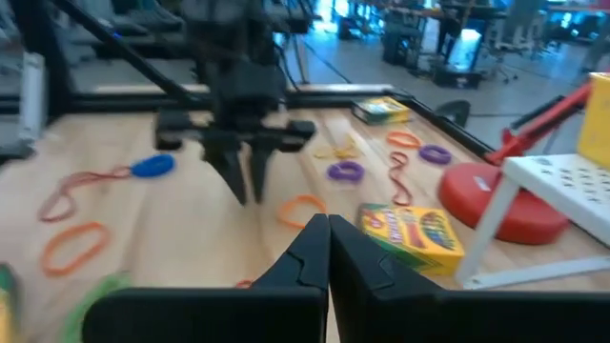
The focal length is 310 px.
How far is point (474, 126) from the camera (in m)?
2.879
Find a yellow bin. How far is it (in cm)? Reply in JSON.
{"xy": [594, 141], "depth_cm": 22.4}
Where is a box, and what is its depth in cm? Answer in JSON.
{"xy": [379, 110], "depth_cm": 62.5}
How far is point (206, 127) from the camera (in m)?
0.320
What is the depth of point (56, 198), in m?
0.369
